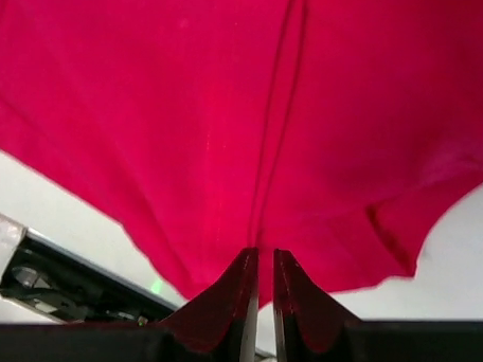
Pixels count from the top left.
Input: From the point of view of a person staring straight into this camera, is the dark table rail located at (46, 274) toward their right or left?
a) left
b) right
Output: b)
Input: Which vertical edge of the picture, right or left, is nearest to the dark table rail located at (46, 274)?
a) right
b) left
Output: b)
